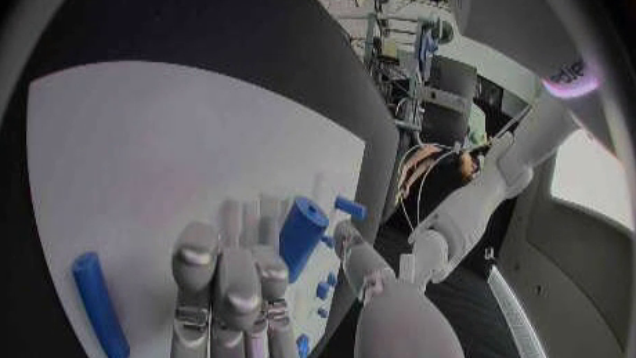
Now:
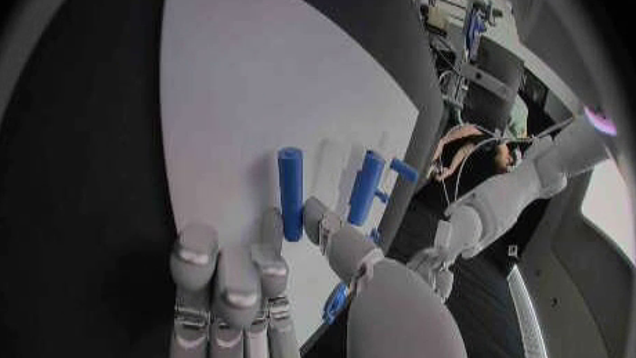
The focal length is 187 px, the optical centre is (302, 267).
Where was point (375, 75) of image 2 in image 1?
[292, 119]
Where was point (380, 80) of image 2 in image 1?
[301, 123]
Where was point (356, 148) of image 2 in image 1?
[279, 204]
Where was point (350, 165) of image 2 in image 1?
[275, 223]
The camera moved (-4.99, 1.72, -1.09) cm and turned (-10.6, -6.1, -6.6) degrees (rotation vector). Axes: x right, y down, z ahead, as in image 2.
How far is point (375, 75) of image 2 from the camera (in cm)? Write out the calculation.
In image 1: (292, 119)
Lens distortion: too large to triangulate
Depth by eye ≈ 13.3 cm
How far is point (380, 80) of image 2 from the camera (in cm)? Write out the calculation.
In image 1: (301, 123)
Lens distortion: too large to triangulate
Depth by eye ≈ 14.2 cm
